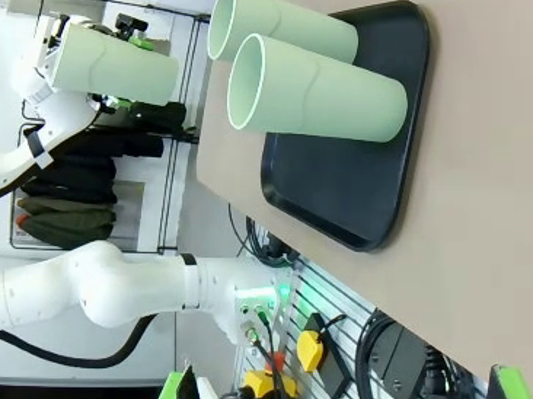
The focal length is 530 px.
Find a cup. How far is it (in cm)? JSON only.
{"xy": [287, 88], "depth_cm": 43.2}
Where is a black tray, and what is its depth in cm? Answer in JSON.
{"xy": [342, 185], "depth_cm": 60.5}
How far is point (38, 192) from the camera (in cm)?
357.9
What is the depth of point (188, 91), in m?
4.196
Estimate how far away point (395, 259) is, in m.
0.515
